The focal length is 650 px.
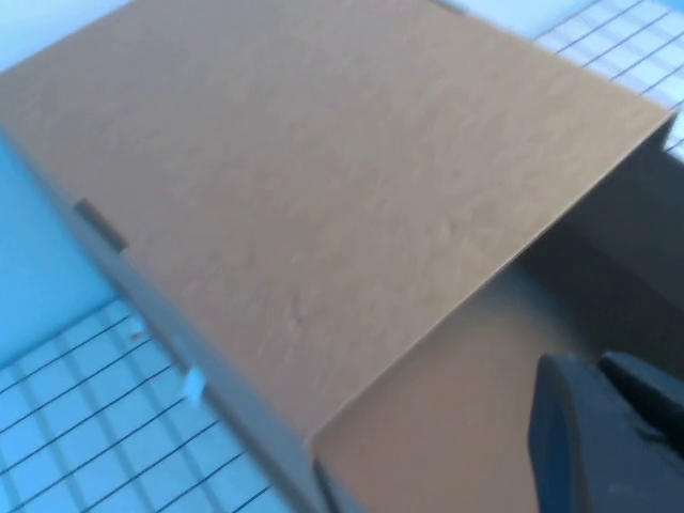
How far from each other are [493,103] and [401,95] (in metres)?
0.055

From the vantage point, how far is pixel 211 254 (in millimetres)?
347

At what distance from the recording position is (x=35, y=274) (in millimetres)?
581

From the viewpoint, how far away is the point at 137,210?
370 millimetres

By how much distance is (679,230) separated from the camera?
0.443m

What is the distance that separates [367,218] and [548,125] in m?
0.121

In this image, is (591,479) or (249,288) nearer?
(591,479)

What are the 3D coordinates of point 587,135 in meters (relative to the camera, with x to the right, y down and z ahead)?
(0.141, -0.073, 0.364)

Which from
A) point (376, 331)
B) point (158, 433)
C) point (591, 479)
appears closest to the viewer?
point (591, 479)

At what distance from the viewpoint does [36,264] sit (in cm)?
57.2

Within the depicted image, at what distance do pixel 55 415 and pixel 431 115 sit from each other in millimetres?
464

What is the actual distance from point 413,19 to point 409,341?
244 mm

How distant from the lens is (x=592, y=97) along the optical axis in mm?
381

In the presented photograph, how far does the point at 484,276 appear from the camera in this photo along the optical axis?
0.318 metres

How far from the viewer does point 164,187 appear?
1.235 feet

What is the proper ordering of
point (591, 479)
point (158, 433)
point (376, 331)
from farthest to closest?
point (158, 433)
point (376, 331)
point (591, 479)

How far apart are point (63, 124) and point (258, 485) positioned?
0.331m

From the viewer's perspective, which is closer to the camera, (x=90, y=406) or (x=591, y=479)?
(x=591, y=479)

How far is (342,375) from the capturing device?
0.988ft

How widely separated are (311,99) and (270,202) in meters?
0.084

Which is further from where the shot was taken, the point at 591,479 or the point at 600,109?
the point at 600,109

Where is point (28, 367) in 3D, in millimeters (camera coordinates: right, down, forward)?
(-308, 102, 655)

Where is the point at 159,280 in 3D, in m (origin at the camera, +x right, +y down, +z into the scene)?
(-0.093, 0.008, 0.344)
